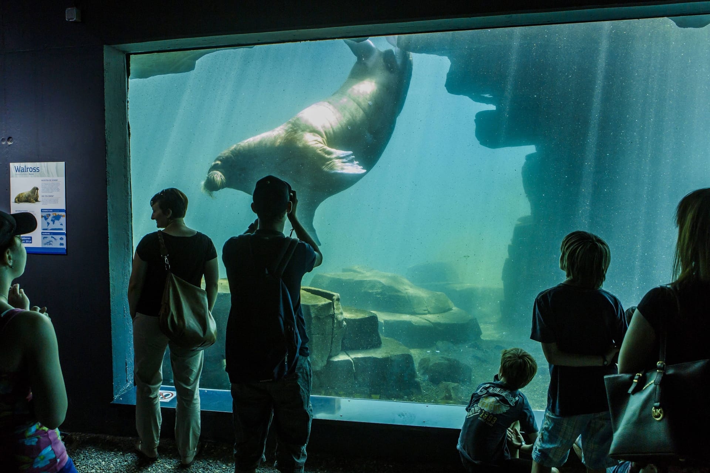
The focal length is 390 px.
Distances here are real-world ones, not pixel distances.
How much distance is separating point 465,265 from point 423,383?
940 inches

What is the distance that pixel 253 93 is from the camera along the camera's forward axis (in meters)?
24.0

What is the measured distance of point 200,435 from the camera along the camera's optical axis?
120 inches

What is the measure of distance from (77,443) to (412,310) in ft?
31.5

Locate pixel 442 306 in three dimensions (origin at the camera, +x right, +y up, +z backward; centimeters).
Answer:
(277, -219, -1232)

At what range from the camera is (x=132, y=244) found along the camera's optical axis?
11.7ft

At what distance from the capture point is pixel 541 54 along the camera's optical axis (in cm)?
1285

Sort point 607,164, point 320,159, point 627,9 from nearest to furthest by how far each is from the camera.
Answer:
point 627,9
point 320,159
point 607,164

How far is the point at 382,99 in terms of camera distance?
8.51m

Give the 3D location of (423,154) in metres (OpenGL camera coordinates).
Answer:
(6.46, 7.75, -36.88)

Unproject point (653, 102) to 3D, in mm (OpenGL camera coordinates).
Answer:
(15519, 6977, -20312)

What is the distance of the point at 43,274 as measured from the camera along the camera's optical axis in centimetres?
329

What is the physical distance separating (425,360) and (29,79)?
27.3ft

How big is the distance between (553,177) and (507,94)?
8835 millimetres

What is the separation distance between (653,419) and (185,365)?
2.42m

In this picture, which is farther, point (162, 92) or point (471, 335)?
point (162, 92)

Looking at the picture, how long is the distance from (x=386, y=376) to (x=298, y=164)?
3.94 m

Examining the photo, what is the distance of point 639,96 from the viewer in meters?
19.5

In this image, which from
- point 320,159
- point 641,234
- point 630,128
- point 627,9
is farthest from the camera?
point 641,234

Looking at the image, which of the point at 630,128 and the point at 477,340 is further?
the point at 630,128

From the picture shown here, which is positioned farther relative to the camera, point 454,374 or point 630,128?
point 630,128

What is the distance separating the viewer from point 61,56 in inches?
127

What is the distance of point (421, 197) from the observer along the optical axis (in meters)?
41.4
